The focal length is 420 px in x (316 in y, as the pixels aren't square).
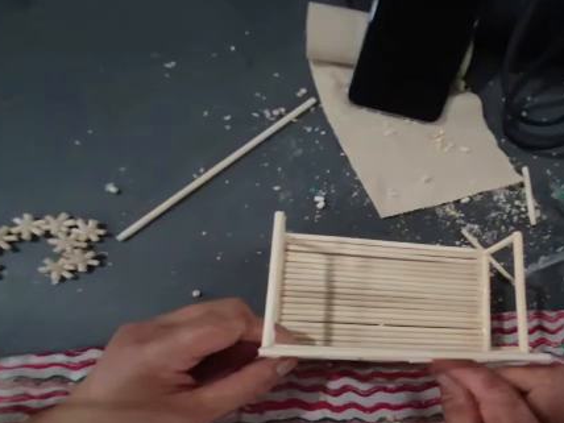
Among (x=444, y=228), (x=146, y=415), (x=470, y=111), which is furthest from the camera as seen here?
(x=470, y=111)

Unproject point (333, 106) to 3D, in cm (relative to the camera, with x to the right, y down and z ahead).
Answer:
(4.1, -9.7, 34.9)

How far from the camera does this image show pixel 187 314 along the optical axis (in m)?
0.204

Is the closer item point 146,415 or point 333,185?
point 146,415

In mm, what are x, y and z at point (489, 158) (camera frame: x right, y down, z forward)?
(158, -54, 328)

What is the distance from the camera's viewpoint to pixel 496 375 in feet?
0.550

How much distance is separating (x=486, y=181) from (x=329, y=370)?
218 mm

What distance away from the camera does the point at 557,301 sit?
0.891ft

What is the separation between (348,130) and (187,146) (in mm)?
115

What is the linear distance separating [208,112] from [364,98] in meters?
0.113

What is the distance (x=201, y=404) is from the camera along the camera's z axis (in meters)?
0.180

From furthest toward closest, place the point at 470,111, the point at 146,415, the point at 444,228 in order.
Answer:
the point at 470,111
the point at 444,228
the point at 146,415

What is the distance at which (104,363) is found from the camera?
18.5 cm

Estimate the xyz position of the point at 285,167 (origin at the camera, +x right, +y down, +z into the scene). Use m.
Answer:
(0.004, -0.038, 0.325)

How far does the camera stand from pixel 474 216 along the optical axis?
306 mm

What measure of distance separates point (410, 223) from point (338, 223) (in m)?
0.053

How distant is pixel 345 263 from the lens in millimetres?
246

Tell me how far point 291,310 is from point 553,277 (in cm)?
20.4

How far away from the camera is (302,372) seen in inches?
9.29

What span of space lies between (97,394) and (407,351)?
15.5 cm

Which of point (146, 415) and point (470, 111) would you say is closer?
point (146, 415)

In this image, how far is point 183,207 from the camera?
311 millimetres
